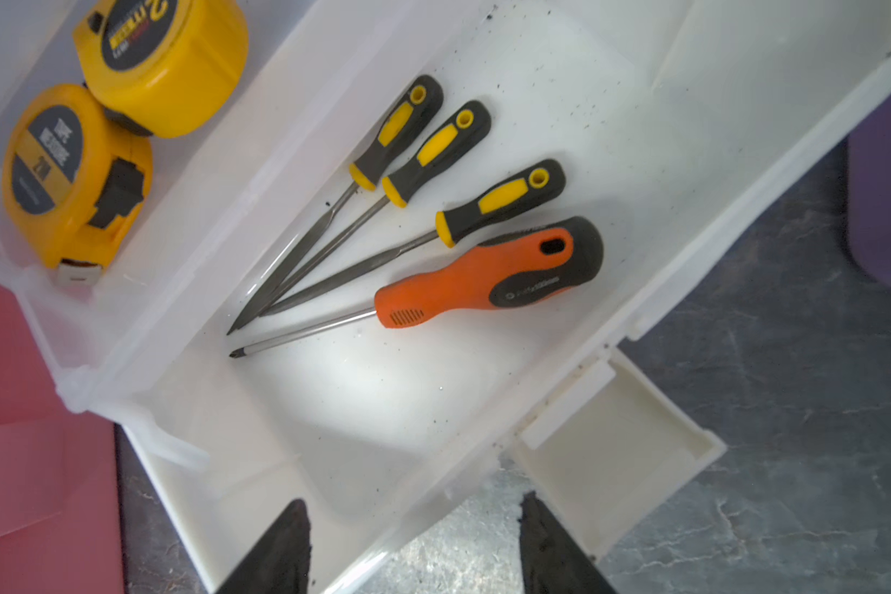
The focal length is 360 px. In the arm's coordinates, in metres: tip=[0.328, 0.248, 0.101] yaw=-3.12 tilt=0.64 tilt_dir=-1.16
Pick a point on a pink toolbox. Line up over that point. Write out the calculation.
Pink toolbox: pixel (13, 478)
Spot straight below the gripper: (460, 452)
Gap right in the image ≈ -0.212 m
Gap up in the image ≈ -0.014 m
Image right, in the arm's axes = (cos(yaw), sin(yaw)) = (cos(-3.12), sin(-3.12)) = (-1.000, -0.022)
Image up, in the arm's axes = (-sin(yaw), cos(yaw)) = (0.022, -1.000)
Move = gap right × image right + gap up × image up = -0.212 × (-1.000, -0.022) + (-0.014) × (0.022, -1.000) = (0.212, 0.019) m
Goal = tip + move = (0.328, 0.248) + (0.212, 0.019) = (0.540, 0.267) m
Distance to move = √(0.212² + 0.019²) = 0.213 m
Already lined up (within 0.02 m)? 0.213 ≥ 0.02, so no
